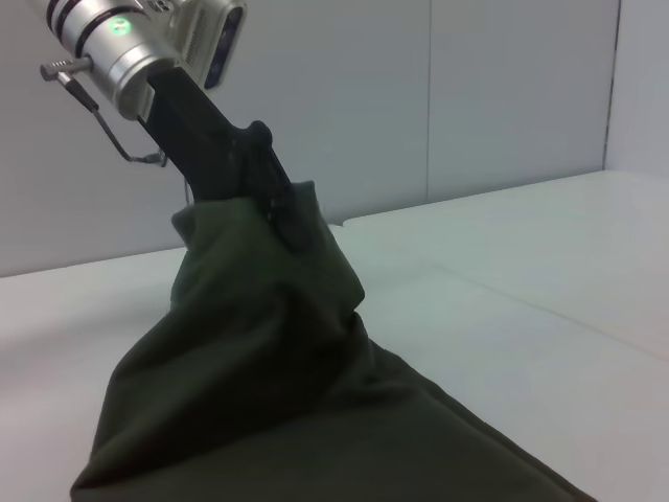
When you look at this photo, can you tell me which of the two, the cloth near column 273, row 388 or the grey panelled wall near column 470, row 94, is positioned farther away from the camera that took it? The grey panelled wall
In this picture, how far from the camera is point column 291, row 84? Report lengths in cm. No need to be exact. 85 cm
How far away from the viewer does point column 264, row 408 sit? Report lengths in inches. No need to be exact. 16 in
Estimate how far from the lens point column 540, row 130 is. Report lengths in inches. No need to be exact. 43 in
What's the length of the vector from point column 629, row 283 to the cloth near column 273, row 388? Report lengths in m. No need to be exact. 0.41 m
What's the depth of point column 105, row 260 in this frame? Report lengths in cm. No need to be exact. 78 cm
